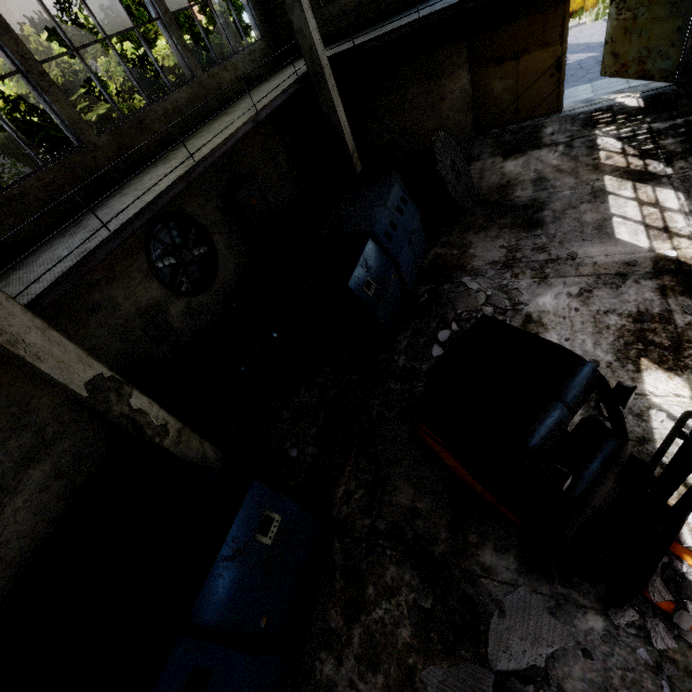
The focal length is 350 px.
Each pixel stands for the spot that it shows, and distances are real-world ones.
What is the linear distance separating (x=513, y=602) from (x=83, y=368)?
20.0 ft

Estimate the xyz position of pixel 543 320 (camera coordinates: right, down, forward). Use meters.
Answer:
(3.65, -0.47, 6.41)

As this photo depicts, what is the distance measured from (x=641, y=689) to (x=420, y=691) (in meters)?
2.14

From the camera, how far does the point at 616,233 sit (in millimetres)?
7180

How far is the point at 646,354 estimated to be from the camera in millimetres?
5348

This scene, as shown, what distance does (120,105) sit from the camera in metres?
12.0

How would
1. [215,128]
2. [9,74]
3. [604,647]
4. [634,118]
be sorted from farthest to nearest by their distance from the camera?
[634,118] → [215,128] → [9,74] → [604,647]

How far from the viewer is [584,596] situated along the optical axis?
151 inches

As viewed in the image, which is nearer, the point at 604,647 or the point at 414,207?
the point at 604,647

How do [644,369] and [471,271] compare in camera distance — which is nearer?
[644,369]

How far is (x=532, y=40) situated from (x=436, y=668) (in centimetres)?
1512

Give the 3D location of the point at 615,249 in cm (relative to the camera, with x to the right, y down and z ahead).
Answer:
(538, -193, 691)

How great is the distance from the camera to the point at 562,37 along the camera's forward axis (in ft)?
33.4

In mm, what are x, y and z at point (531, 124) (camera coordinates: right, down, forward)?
(6255, -7459, 11672)

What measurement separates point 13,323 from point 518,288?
8.07m

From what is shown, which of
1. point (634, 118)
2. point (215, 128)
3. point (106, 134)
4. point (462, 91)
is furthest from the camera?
point (462, 91)

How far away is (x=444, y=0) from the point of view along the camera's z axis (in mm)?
9125

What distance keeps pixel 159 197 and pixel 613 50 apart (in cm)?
1499

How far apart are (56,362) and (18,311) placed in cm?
71

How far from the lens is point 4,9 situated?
6331 centimetres

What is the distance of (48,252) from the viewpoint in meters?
5.97

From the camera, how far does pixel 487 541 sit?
4.49 meters
